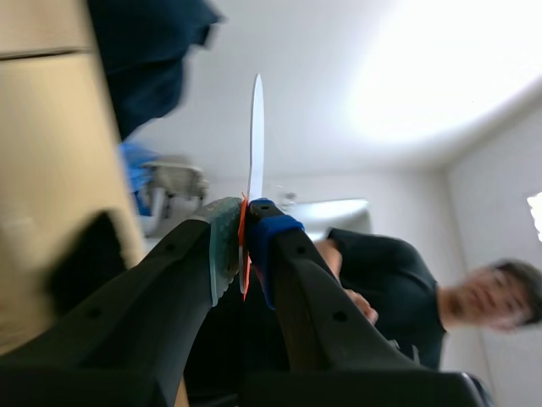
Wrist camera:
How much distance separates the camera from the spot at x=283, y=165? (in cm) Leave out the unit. 240.8
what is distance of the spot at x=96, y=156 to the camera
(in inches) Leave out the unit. 7.7
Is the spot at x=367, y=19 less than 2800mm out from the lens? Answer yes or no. Yes
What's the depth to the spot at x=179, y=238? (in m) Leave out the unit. 0.091
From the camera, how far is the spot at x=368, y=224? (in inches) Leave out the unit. 103.9
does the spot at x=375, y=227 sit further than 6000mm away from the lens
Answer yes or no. No
